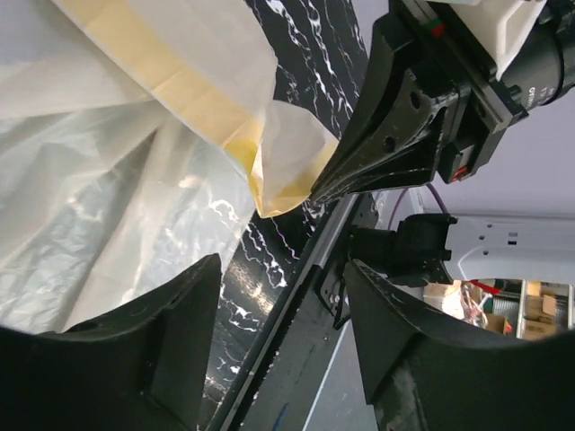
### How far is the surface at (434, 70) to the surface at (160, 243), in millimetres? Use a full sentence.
The vector from the surface at (434, 70) to the surface at (160, 243) has a length of 221 millimetres.

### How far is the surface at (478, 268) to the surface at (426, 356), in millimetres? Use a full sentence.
The vector from the surface at (478, 268) to the surface at (426, 356) has a length of 373 millimetres.

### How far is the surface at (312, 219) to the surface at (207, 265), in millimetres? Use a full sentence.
The vector from the surface at (312, 219) to the surface at (207, 265) has a length of 326 millimetres.

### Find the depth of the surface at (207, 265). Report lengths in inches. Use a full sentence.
The estimated depth of the surface at (207, 265) from the camera is 5.0 inches.

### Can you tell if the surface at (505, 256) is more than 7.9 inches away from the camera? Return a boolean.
true

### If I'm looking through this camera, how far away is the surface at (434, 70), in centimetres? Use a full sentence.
The surface at (434, 70) has a depth from the camera of 14.3 centimetres.

